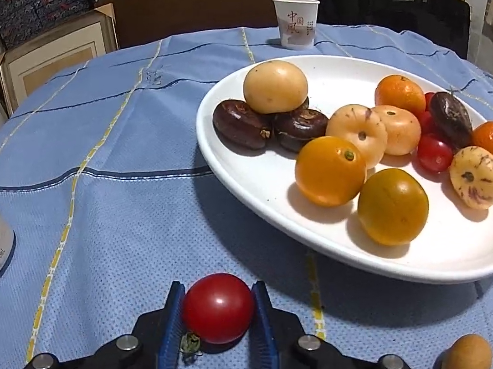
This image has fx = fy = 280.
Of left or right, which half of the picture contains the part of the white plate at x=449, y=259?

Right.

Which way should a virtual pan shift the view, right or left, so that the white plate at x=449, y=259 drifts toward the centre?

Right.

